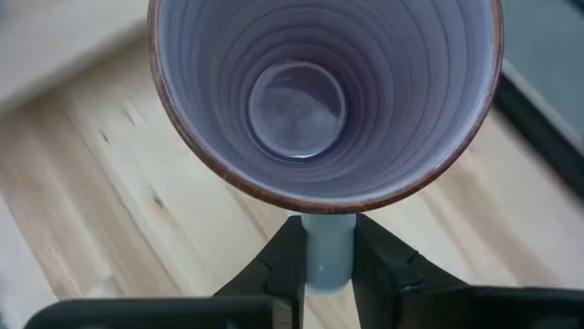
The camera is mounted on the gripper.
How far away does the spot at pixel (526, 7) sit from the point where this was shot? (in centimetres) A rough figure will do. approximately 35 cm
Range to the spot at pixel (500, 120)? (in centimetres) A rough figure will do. approximately 32 cm
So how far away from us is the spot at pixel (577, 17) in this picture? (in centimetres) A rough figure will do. approximately 35 cm
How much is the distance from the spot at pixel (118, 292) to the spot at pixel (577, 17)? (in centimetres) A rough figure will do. approximately 52 cm
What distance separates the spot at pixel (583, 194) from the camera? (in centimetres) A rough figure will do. approximately 30 cm
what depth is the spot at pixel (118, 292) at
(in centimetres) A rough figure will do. approximately 26 cm
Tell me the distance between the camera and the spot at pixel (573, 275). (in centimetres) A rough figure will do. approximately 28 cm
